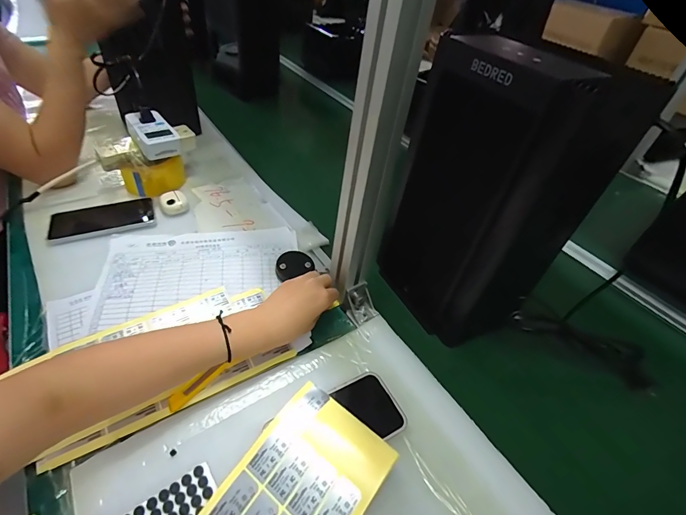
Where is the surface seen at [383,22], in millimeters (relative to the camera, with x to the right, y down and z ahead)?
(33, -198, 304)

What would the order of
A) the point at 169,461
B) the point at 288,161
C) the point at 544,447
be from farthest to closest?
the point at 288,161 → the point at 544,447 → the point at 169,461

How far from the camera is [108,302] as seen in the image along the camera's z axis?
48.9 cm

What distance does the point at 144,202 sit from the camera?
0.652m

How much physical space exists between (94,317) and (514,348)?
2.067 ft

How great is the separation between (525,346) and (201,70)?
110.2 centimetres

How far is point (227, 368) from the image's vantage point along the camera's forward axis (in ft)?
1.493

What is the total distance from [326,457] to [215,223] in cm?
41.0

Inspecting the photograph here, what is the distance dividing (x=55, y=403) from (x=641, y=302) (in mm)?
763

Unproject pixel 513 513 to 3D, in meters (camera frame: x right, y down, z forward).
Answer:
(0.166, 0.252, 0.387)

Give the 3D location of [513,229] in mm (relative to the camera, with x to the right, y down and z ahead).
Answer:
(177, -31, 397)

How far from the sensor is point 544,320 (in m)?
0.504

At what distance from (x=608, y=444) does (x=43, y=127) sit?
3.493ft

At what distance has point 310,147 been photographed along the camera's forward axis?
149.0cm

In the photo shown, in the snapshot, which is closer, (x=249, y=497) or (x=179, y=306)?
(x=249, y=497)

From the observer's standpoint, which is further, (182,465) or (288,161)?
(288,161)

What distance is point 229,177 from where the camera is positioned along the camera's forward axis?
726mm

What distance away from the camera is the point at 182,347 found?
379 mm

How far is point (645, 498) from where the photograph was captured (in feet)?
1.706

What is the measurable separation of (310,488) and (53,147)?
75.2 centimetres

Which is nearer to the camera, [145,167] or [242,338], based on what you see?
[242,338]

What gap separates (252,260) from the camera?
1.885ft

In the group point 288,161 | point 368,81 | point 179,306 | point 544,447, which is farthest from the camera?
point 288,161
